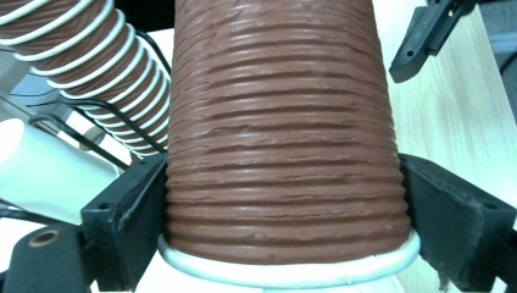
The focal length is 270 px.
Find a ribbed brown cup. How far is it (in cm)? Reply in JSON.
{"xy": [285, 191], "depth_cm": 5.9}
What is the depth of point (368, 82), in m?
0.073
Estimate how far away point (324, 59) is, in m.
0.065
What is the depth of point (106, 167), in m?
0.255
